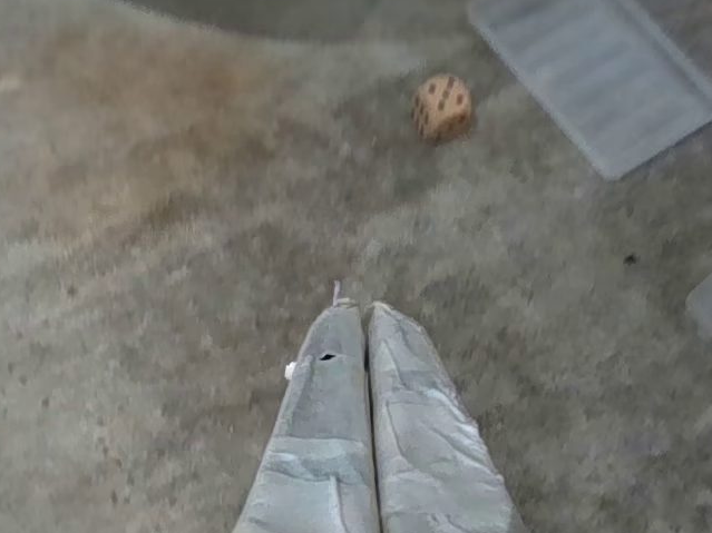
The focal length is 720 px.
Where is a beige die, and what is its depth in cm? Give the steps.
Pixel: (444, 95)
Endpoints: (433, 77), (451, 137)
Apparent size = √((451 − 433)² + (137 − 77)²) = 63 px
Actual size ≈ 6.4 cm
Depth = focal length × actual size ÷ apparent size = 720 × 6.4 ÷ 63 = 73.1 cm
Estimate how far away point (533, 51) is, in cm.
83.5
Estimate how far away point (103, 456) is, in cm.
66.3
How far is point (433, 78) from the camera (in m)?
0.816
